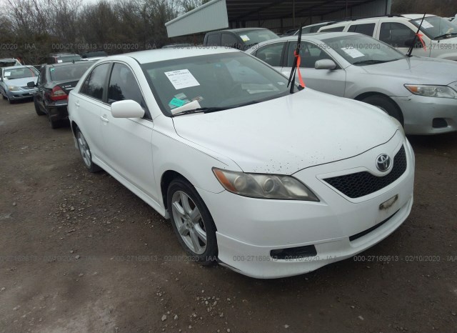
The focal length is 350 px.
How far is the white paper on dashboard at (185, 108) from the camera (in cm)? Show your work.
Endpoints: (171, 113), (199, 103)
Actual size: about 24.6 cm
Apparent size = sqrt((199 - 171)^2 + (113 - 103)^2) = 30 px
Depth = focal length * actual size / apparent size = 350 * 24.6 / 30 = 287.0 cm
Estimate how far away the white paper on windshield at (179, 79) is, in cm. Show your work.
Endpoints: (164, 72), (199, 85)
Actual size: about 34.2 cm
Apparent size = sqrt((199 - 164)^2 + (85 - 72)^2) = 37 px
Depth = focal length * actual size / apparent size = 350 * 34.2 / 37 = 323.5 cm
